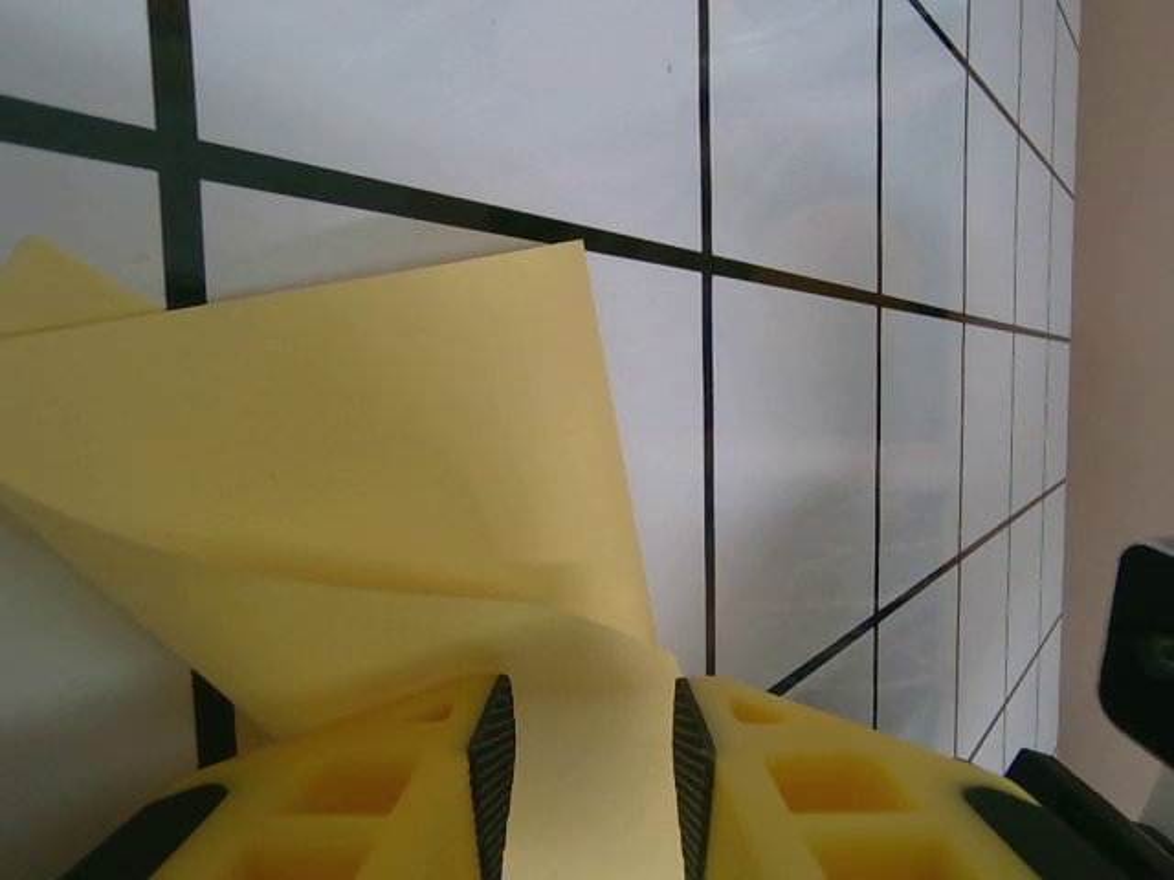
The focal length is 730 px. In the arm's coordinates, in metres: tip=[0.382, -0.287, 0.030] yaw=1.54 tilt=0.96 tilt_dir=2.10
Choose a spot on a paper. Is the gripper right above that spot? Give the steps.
Paper: at (367, 459)
Where the gripper would land: (499, 679)
Offset right in the picture ≈ -0.021 m
Offset up in the picture ≈ 0.032 m
Picture right, in the arm's axes = (cos(yaw), sin(yaw)) = (cos(1.54), sin(1.54)) = (0.031, 1.000)
Picture up, in the arm's axes = (-sin(yaw), cos(yaw)) = (-1.000, 0.031)
Move = offset right * picture right + offset up * picture up = -0.021 * (0.031, 1.000) + 0.032 * (-1.000, 0.031) = (-0.033, -0.020) m
Target = tip + move = (0.382, -0.287) + (-0.033, -0.020) = (0.349, -0.307) m
Distance to move = sqrt((-0.033)^2 + (-0.020)^2) = 0.039 m
Lined up (within 0.02 m)? 0.039 >= 0.02, so no
